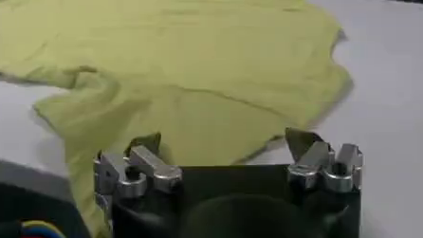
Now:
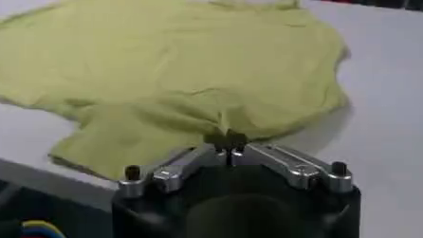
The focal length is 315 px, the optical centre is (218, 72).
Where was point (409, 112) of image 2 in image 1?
[404, 102]
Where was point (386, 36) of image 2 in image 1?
[379, 26]
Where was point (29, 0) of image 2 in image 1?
out of view
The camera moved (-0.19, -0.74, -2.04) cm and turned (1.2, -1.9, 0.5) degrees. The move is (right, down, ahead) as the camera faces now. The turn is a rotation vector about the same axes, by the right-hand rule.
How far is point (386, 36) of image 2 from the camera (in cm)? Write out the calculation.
Match in image 1: (379, 26)
Lens distortion: small
Corrected for the turn = (379, 26) rotated by (-1.2, 1.9, -0.5) degrees = (392, 30)
Disparity in x = 392 - 386 = 6 px, too small to triangulate
Depth by eye ~ 51.8 cm
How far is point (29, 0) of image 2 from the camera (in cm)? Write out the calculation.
Match in image 1: out of view, so can't triangulate
Depth by eye ~ 60.0 cm
